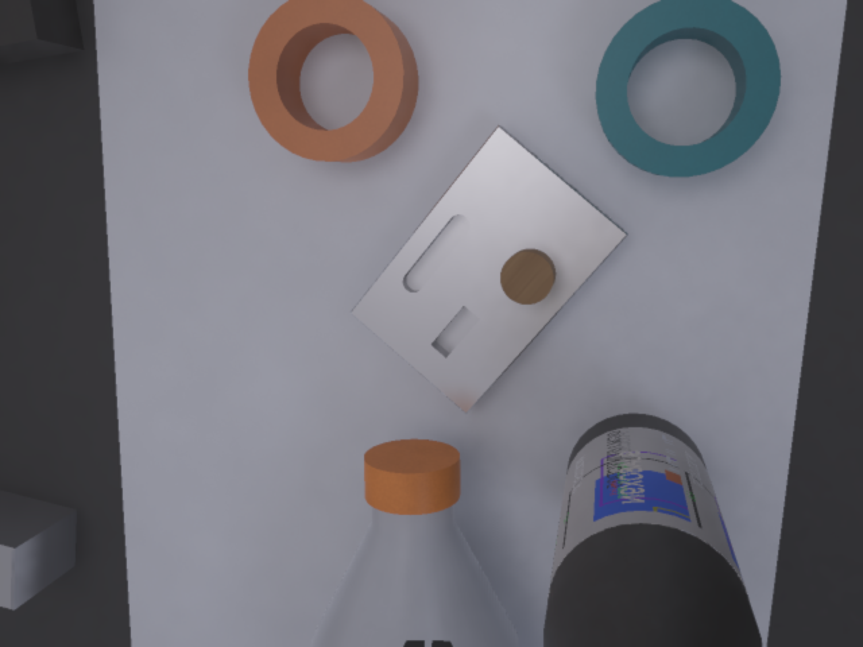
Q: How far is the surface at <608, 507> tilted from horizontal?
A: 90 degrees.
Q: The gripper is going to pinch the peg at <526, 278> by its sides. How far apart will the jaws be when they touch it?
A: 1.6 cm.
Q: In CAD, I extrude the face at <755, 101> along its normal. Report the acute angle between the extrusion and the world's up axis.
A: 0 degrees.
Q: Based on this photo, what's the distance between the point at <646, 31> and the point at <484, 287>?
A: 8.9 cm.
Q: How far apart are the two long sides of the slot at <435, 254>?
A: 0.7 cm.
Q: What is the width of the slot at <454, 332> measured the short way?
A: 0.7 cm.
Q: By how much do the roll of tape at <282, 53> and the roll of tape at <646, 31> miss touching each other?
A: 5.7 cm.
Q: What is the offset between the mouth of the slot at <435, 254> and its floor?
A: 0.5 cm.
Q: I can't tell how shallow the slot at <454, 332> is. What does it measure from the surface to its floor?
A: 0.7 cm.
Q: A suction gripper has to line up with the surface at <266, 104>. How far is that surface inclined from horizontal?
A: 0 degrees.
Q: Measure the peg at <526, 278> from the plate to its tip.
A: 1.1 cm.
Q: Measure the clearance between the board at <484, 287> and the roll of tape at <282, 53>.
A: 2.5 cm.
